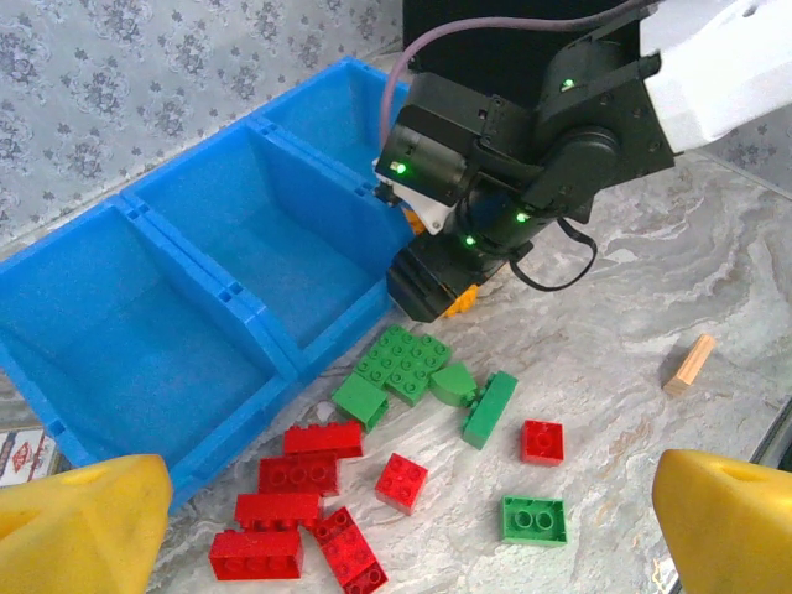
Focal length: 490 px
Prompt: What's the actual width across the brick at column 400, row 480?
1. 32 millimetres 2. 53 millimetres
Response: 1.

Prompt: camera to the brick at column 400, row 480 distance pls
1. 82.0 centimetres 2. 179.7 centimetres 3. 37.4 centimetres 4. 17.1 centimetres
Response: 3.

